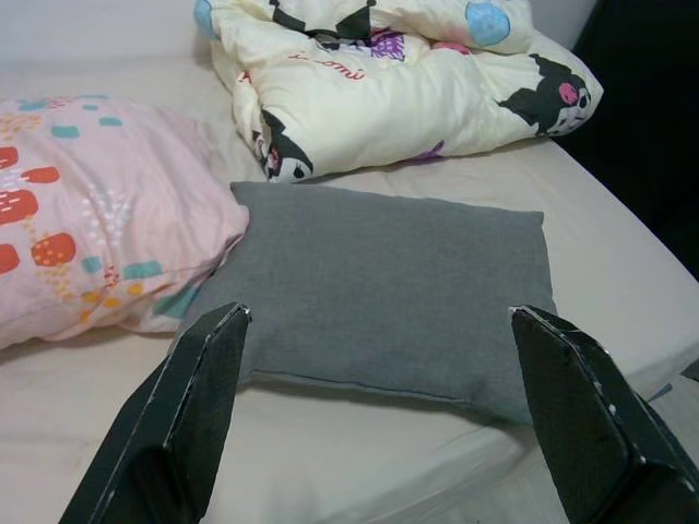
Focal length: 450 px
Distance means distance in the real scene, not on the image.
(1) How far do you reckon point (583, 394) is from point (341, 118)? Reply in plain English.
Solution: I'd say 61.3 cm.
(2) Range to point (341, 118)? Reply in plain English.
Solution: Close to 64.3 cm.
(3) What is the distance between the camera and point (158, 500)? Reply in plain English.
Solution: Looks like 6.9 cm.
